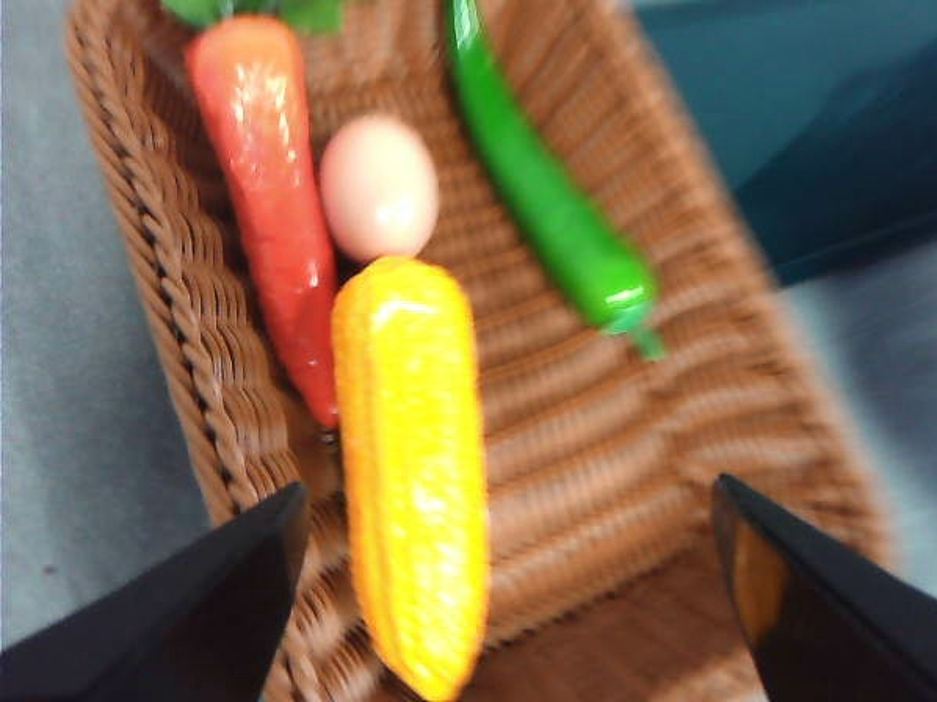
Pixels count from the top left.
lateral move to align with the carrot seen at column 245, row 60: left: 89 mm
lateral move to align with the corn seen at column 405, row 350: left: 35 mm
lateral move to align with the brown wicker basket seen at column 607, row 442: right: 36 mm
